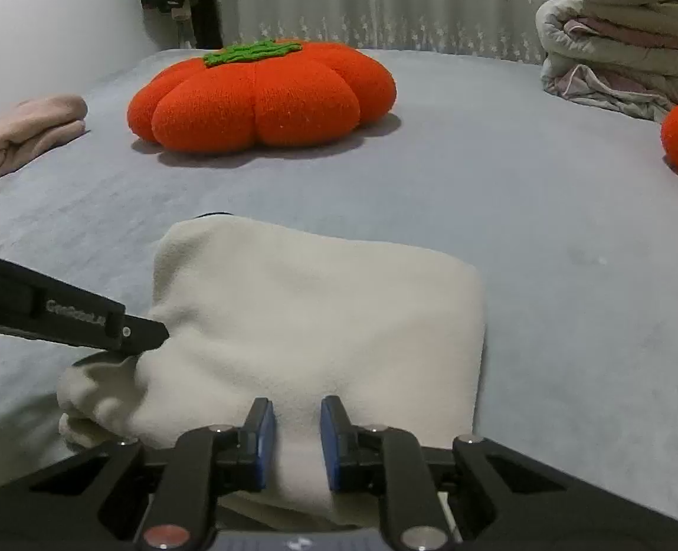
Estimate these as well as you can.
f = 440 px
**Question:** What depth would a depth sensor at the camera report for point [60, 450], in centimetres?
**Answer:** It's about 17.8 cm away.

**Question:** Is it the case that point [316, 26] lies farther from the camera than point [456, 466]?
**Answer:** Yes

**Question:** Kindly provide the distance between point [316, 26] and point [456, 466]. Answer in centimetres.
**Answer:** Just about 257.4 cm.

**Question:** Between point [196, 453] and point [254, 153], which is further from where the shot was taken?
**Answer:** Point [254, 153] sits farther back.

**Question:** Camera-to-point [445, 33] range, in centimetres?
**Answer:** 202.9 cm.

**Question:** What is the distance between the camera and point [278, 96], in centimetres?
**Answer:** Depth: 46.3 cm.

